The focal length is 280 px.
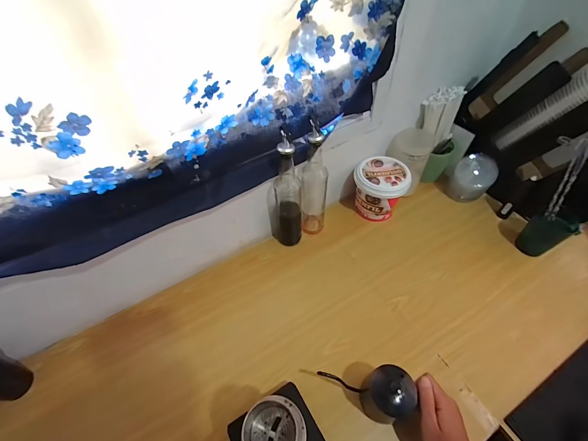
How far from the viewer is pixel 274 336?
59.2 cm

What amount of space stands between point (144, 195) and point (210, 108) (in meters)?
0.184

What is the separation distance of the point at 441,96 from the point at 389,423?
2.322ft

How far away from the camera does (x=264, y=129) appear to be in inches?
20.88

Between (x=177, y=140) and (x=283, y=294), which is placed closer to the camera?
(x=177, y=140)

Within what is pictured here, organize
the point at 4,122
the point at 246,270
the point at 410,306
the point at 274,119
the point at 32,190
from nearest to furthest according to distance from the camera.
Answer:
the point at 4,122, the point at 32,190, the point at 274,119, the point at 410,306, the point at 246,270

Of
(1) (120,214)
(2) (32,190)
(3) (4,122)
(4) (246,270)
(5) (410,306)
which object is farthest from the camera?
(4) (246,270)

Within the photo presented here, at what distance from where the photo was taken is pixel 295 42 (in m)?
0.460

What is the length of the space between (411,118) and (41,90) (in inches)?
28.71

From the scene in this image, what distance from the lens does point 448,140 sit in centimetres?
76.8

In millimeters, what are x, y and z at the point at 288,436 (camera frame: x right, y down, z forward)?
(-7, 276, 362)

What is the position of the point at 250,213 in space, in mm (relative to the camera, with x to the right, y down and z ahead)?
(-109, -18, 710)

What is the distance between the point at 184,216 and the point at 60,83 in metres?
0.270

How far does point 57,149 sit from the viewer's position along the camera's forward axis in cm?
33.5

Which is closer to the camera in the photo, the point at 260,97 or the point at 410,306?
the point at 260,97

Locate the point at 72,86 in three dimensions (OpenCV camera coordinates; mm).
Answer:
(-246, -148, 305)

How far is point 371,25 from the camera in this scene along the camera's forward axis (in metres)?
0.454

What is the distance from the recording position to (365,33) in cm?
46.3

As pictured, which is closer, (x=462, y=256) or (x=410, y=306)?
(x=410, y=306)

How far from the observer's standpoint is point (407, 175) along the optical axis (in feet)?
2.230

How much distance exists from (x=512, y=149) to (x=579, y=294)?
1.161 ft

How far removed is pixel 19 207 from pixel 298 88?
0.466 meters

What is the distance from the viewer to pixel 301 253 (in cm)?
70.8
